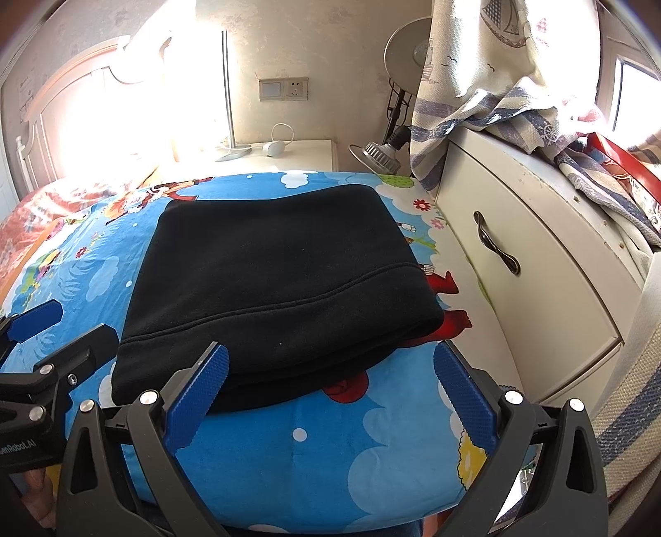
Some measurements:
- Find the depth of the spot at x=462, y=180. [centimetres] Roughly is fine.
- 37 centimeters
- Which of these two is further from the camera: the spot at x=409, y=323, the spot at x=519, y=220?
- The spot at x=519, y=220
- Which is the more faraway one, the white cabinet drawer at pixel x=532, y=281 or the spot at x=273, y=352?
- The white cabinet drawer at pixel x=532, y=281
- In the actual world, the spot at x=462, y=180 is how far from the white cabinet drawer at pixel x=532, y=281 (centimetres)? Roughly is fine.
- 22 centimeters
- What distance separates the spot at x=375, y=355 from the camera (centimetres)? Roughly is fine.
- 21 centimeters
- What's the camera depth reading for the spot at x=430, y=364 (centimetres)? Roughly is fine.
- 24 centimeters
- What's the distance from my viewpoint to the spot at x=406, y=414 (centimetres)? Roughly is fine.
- 20 centimeters
